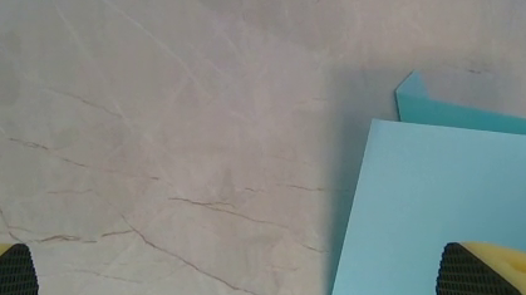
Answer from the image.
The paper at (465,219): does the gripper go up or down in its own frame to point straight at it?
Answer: down
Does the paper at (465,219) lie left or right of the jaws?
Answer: right
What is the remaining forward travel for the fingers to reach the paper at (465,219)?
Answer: 0.086 m
